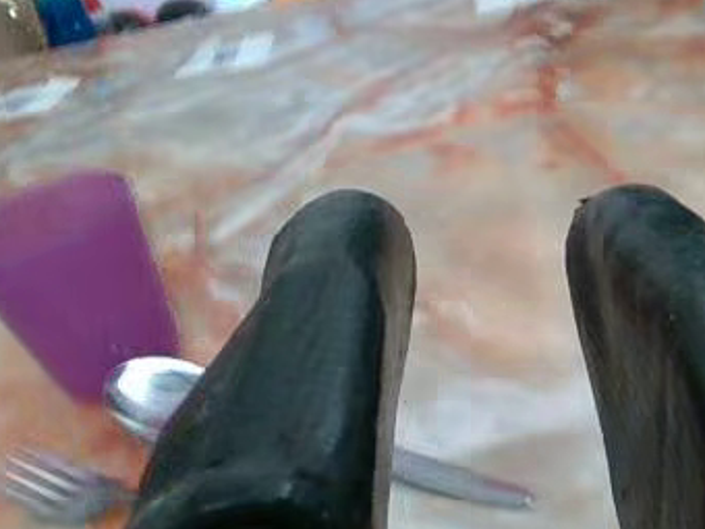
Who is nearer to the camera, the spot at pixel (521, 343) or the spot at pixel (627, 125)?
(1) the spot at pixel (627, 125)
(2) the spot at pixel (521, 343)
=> (2) the spot at pixel (521, 343)
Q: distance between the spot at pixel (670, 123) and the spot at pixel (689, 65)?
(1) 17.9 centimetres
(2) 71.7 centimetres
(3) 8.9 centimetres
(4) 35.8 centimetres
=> (3) 8.9 centimetres
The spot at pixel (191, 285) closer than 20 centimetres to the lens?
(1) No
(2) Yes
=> (1) No
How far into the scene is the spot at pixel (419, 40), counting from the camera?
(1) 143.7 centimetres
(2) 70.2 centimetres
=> (2) 70.2 centimetres
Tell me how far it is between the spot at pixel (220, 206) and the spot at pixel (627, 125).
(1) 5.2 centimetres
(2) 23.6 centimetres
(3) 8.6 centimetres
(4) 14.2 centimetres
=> (2) 23.6 centimetres
